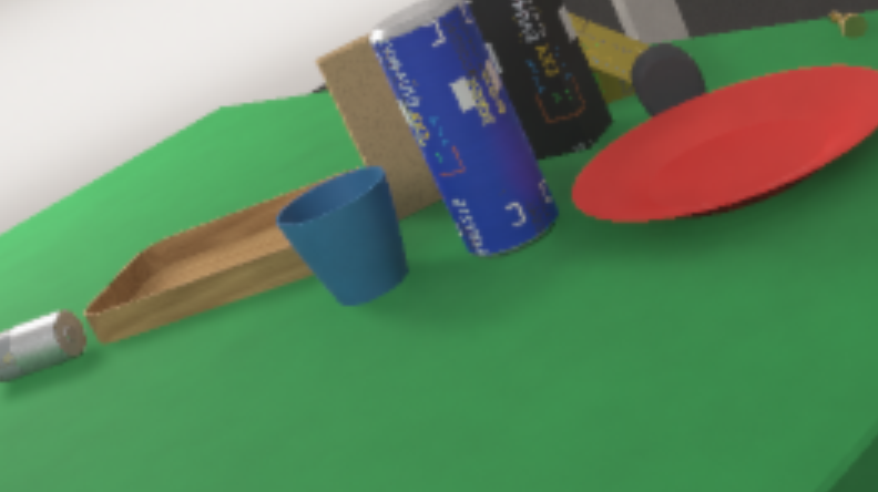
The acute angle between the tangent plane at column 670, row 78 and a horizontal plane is 89°.
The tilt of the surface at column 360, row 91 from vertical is 0°.
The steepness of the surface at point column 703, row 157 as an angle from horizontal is 2°.
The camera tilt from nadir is 71°.
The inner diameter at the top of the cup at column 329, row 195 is 6.3 cm.
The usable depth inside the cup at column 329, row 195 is 5.4 cm.
